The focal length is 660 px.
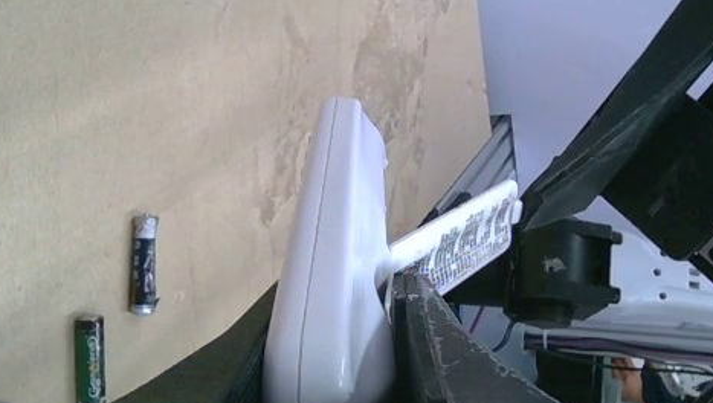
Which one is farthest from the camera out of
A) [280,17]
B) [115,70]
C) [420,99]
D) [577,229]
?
[420,99]

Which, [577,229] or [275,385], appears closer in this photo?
[275,385]

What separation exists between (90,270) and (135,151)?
0.177 feet

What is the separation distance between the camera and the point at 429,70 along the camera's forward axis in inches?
23.53

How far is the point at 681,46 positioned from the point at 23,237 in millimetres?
239

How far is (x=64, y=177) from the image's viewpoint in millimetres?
258

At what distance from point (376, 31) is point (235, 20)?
0.171 meters

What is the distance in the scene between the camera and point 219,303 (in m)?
0.342

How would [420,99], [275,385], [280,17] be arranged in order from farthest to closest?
[420,99]
[280,17]
[275,385]

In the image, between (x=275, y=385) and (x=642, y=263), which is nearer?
(x=275, y=385)

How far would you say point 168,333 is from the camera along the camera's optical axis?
31.2 centimetres

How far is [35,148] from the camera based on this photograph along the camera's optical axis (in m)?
0.247

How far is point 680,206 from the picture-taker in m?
0.233

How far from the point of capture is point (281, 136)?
0.389 meters

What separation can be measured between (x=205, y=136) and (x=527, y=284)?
0.283m

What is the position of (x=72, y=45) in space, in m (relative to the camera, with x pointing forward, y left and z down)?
(0.260, 0.111, -0.062)

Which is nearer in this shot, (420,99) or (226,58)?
(226,58)

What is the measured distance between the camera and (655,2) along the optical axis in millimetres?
677

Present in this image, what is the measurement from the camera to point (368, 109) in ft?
1.599

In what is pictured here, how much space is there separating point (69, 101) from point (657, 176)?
226mm

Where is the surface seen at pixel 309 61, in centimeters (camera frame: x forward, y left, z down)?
(41.3, 2.9, -8.8)

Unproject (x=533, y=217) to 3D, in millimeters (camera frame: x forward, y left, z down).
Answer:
(191, -52, 5)

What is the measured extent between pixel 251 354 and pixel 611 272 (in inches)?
18.38
